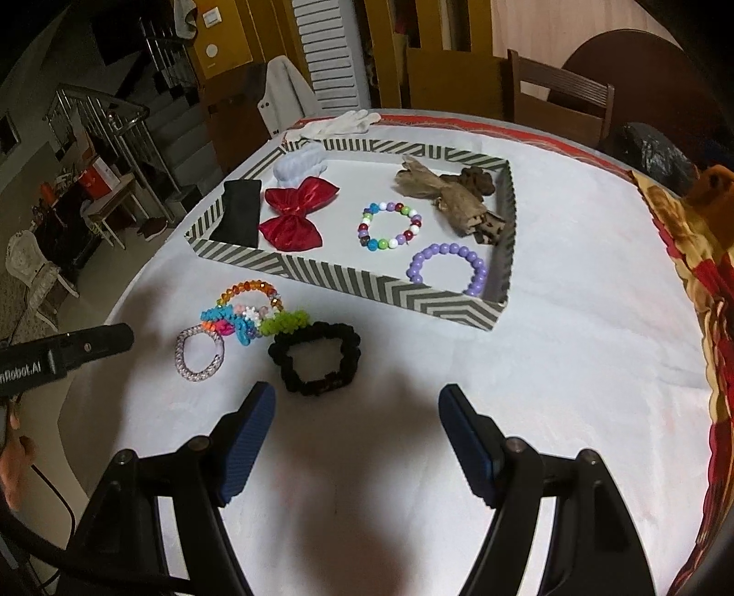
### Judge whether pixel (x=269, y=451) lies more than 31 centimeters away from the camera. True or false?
false

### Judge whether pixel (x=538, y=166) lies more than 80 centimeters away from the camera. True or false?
false

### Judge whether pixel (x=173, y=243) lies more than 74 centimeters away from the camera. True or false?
false

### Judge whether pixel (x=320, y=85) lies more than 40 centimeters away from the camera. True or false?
true

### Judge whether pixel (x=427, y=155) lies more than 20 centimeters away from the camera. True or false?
true

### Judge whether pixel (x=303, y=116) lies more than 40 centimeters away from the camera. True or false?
true

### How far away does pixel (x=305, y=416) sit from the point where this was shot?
18.3 centimeters

